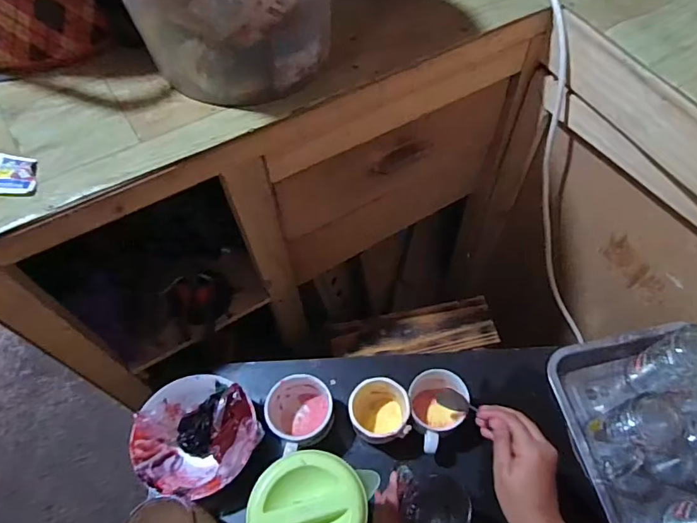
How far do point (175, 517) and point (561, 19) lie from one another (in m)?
0.779

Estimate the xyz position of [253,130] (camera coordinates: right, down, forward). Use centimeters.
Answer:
(-10.2, -14.1, 56.1)

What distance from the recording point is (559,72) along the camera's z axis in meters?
0.684

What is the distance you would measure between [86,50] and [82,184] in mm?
193

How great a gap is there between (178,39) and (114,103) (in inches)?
5.15

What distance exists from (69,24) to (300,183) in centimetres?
30.2

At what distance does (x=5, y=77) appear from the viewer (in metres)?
0.630

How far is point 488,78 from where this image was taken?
71.5 centimetres

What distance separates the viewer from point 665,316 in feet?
2.370

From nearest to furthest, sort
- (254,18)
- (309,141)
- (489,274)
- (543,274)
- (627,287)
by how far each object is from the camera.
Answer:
(254,18), (309,141), (627,287), (543,274), (489,274)

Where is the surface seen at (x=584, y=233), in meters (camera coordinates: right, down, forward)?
(0.404, -0.045, 0.798)

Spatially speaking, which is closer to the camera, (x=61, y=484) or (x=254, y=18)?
(x=254, y=18)

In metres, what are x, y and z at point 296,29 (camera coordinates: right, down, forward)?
(-0.051, -0.237, 0.532)

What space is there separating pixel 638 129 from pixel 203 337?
70.0cm

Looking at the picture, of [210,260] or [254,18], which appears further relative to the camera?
[210,260]

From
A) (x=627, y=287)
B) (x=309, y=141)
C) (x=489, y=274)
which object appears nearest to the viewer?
(x=309, y=141)

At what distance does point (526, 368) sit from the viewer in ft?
2.197

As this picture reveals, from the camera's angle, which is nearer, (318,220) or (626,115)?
(626,115)

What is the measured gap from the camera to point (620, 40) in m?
0.618

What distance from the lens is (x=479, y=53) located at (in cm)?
66.0

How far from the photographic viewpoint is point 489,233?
99.4 cm

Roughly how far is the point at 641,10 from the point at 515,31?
164 millimetres

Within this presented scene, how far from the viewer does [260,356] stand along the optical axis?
1.036 meters
